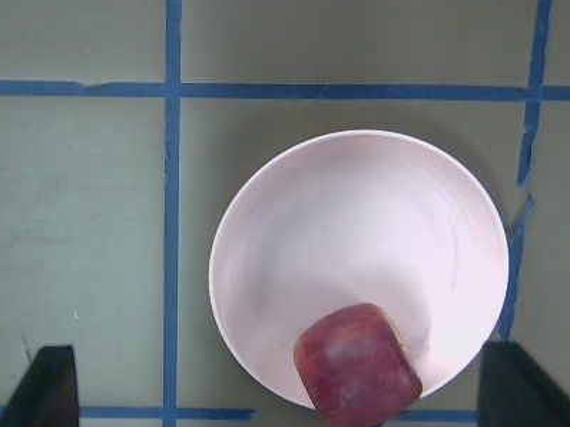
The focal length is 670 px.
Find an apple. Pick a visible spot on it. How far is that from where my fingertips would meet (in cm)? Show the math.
Where the fingertips would meet: at (276, 362), depth ~ 15.9 cm
Apple: at (354, 367), depth ~ 41.3 cm
Ahead = object depth - fingertip depth = 41.3 - 15.9 = 25.4 cm
Right of the fingertips ~ 6.6 cm
Down from the fingertips ~ 6.5 cm
Distance = sqrt(ahead**2 + right**2 + down**2) = sqrt(25.4**2 + 6.6**2 + 6.5**2) = 27.0 cm
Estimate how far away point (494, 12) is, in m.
0.434
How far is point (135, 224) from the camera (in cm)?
46.4
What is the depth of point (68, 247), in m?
0.468
